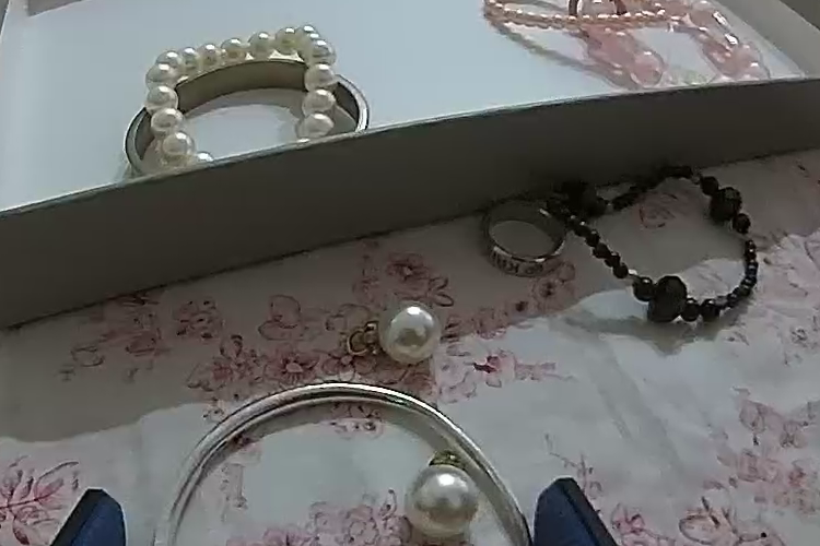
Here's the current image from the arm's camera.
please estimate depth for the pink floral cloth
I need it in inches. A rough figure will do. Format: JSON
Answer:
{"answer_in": 5}
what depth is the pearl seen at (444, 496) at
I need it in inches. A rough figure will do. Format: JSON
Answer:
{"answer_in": 5}
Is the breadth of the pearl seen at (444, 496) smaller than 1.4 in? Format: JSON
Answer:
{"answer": true}
